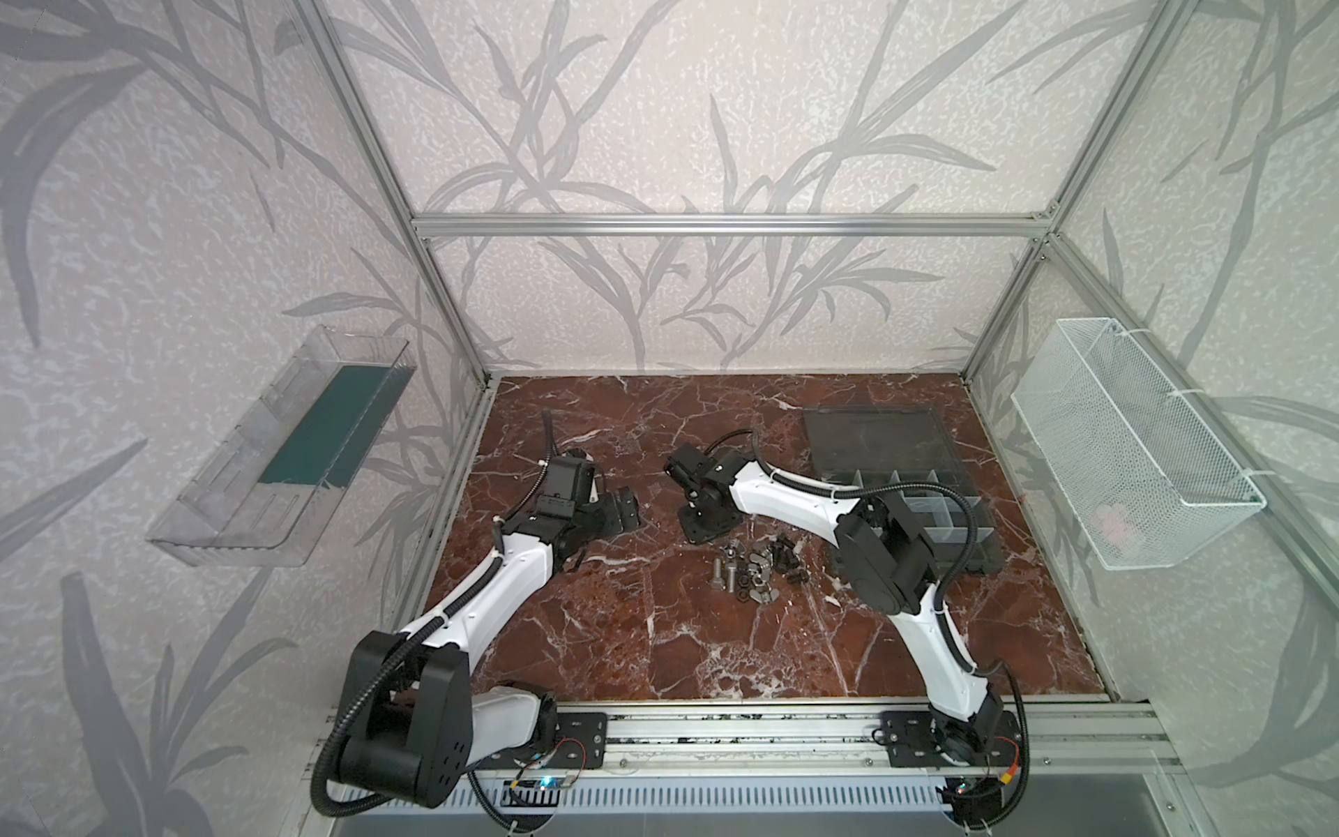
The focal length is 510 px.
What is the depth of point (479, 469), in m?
1.071
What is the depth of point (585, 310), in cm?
114.3
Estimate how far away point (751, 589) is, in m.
0.894
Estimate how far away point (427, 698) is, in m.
0.414
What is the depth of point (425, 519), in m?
1.045
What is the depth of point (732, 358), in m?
1.254
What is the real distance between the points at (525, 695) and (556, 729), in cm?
9.7
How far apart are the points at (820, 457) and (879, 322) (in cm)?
35.6
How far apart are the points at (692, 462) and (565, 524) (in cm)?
22.6
